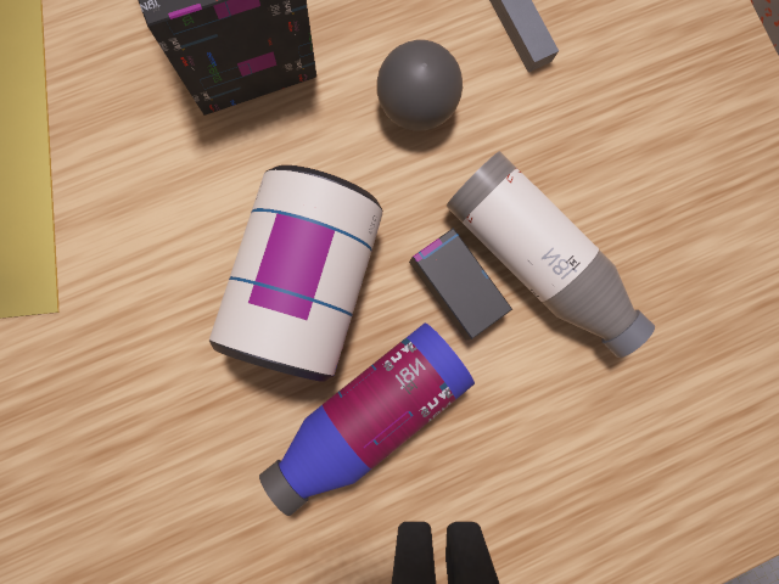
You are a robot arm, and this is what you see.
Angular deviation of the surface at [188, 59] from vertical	0 degrees
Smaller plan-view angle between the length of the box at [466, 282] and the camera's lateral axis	54 degrees
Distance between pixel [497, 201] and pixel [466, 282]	0.054 metres
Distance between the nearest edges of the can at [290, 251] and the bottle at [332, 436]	0.010 metres
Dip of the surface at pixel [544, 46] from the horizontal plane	0 degrees
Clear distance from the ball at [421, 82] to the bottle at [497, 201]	0.038 metres
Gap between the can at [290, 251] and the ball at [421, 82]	0.057 metres
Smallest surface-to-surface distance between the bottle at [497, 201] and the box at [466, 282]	0.007 metres
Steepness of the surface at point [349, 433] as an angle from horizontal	6 degrees
